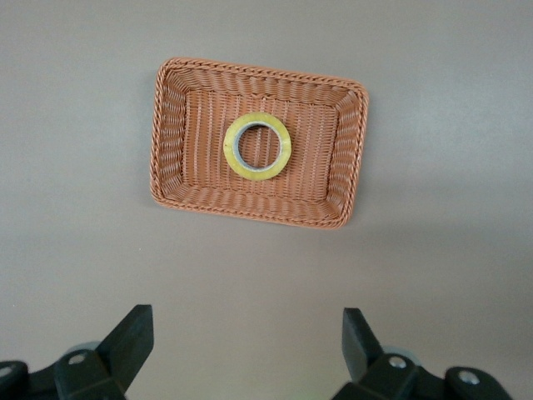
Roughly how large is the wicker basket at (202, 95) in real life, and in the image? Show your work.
True size ≈ 34.6 cm
Edge pixels: (153, 129), (361, 157)
Apparent size = √((361 − 153)² + (157 − 129)²) = 210 px
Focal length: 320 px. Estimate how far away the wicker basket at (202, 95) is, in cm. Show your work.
Distance = focal length × true size / apparent size = 320 × 34.6 / 210 = 52.7 cm
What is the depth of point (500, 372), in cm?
64.6
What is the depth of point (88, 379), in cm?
9.6
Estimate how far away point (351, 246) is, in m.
0.614
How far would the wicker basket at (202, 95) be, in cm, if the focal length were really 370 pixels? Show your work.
Distance = focal length × true size / apparent size = 370 × 34.6 / 210 = 61.0 cm
